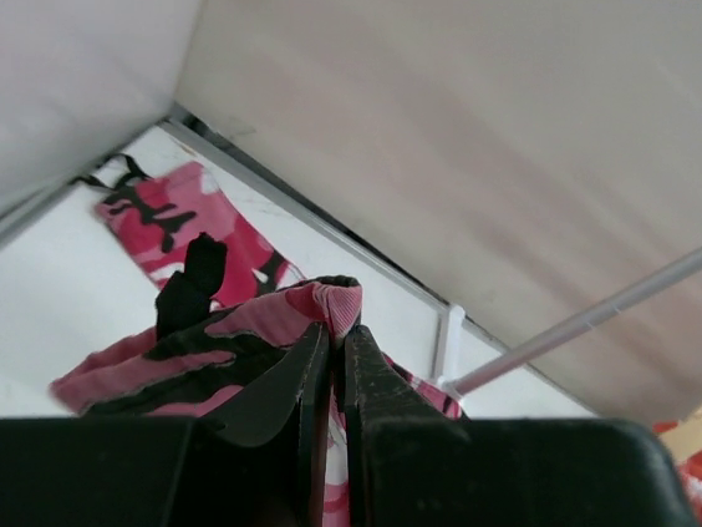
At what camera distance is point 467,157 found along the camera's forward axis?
719 millimetres

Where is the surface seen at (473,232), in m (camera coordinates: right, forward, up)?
(0.201, 0.797, 0.051)

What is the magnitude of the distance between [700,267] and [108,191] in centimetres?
67.7

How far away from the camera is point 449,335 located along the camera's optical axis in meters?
0.795

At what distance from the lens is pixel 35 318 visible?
0.479 m

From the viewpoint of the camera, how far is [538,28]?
0.593m

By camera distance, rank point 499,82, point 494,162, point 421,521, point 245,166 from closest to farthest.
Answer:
point 421,521 → point 499,82 → point 494,162 → point 245,166

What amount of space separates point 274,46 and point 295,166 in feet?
0.603

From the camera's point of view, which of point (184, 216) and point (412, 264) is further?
point (412, 264)

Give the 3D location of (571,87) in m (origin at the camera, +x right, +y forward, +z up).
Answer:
(0.284, 0.626, 0.226)

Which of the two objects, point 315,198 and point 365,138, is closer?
point 365,138

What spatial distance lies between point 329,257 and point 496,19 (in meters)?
0.399

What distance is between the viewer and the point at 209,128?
0.792 meters

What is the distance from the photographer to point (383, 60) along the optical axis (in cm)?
66.2

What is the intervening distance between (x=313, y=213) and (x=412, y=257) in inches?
7.49

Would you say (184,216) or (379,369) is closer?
(379,369)

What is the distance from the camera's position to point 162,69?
2.169 feet

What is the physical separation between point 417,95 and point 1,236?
541mm

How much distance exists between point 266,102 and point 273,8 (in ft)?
0.435

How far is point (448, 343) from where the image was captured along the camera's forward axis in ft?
2.566

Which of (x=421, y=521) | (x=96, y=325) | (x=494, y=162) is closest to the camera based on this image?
(x=421, y=521)

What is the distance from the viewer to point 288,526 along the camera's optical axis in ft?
0.219

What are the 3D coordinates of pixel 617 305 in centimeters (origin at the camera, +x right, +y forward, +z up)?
(29.5, 53.0, -4.7)
